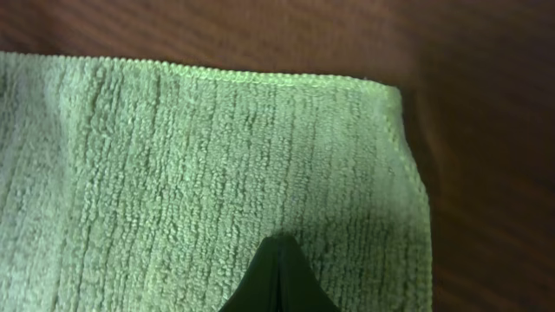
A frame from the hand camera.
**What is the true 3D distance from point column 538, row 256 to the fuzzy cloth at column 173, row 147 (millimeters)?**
131

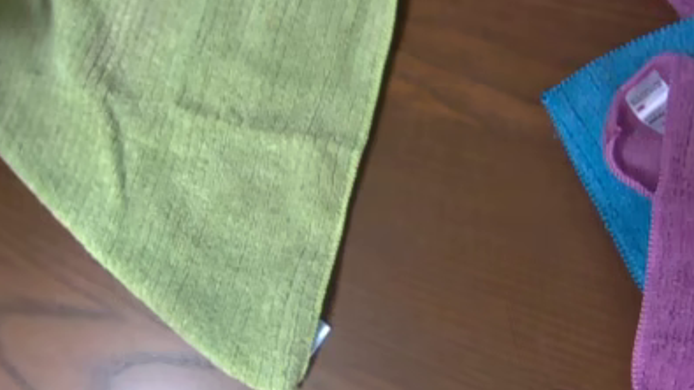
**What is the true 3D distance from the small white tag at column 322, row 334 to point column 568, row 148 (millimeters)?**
168

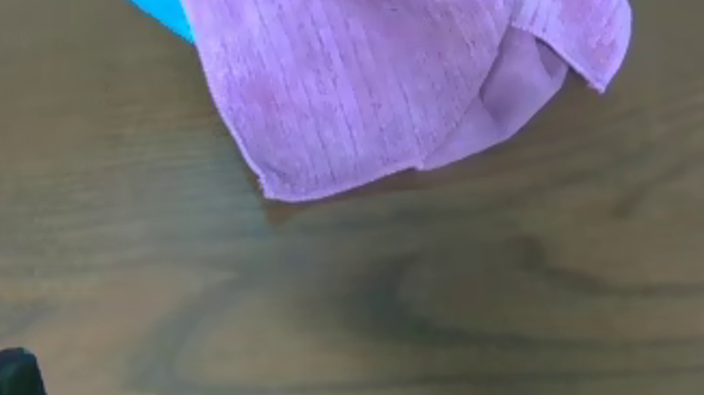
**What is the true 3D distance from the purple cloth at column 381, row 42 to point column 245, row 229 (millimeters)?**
108

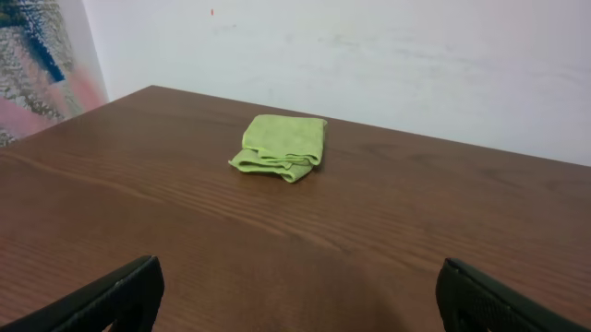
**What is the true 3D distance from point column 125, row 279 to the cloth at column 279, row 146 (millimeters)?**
376

